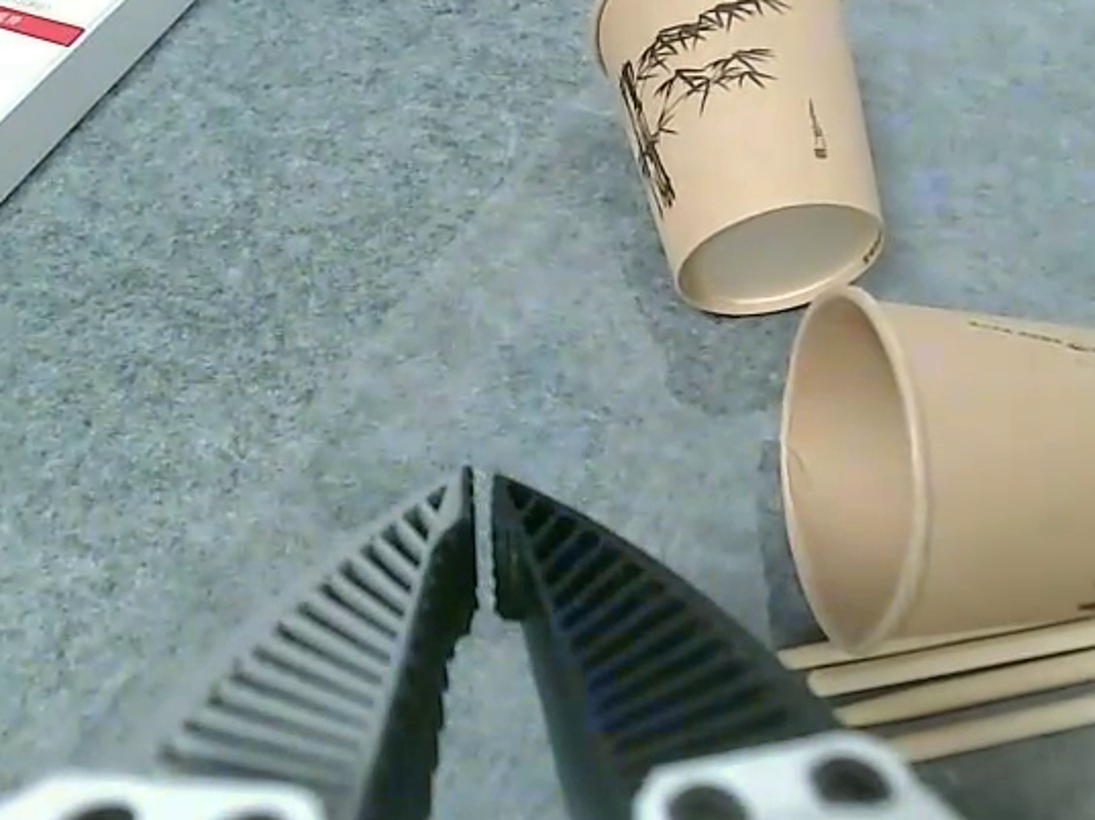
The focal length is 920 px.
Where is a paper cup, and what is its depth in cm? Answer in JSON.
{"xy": [718, 19], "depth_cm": 23.0}
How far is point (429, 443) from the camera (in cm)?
24.2
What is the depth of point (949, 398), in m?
0.16
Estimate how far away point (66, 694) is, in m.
0.21
